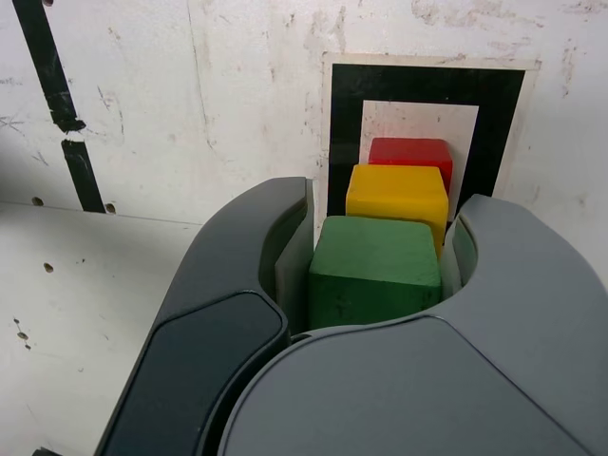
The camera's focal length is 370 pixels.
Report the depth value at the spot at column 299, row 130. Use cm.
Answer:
21.9 centimeters
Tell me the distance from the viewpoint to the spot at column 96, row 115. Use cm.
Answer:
24.2 centimeters
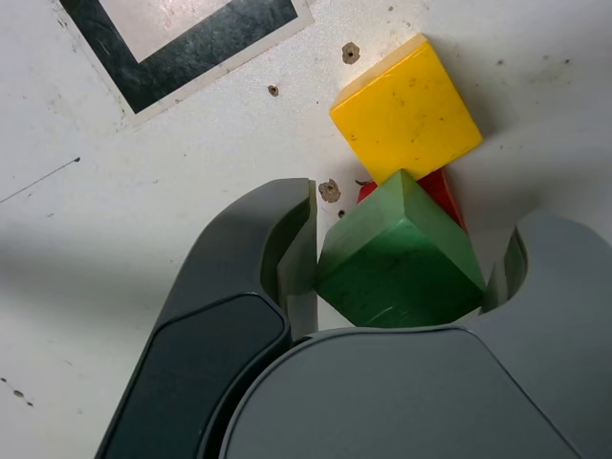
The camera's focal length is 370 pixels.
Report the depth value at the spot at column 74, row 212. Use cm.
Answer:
23.6 centimeters
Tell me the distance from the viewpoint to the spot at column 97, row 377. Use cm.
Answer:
33.0 centimeters
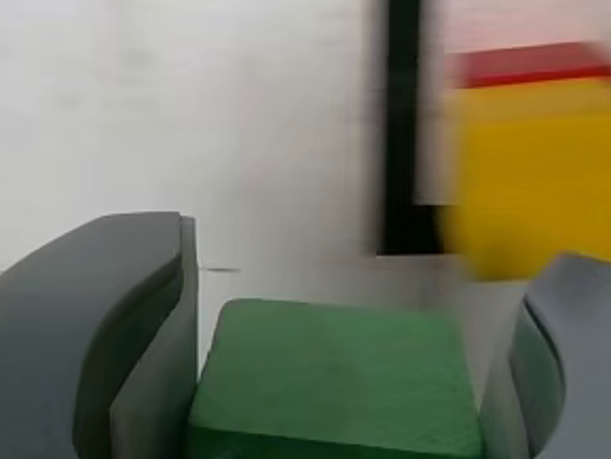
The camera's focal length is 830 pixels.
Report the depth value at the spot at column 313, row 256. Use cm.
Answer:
29.9 centimeters
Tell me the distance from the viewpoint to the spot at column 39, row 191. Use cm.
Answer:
29.1 centimeters
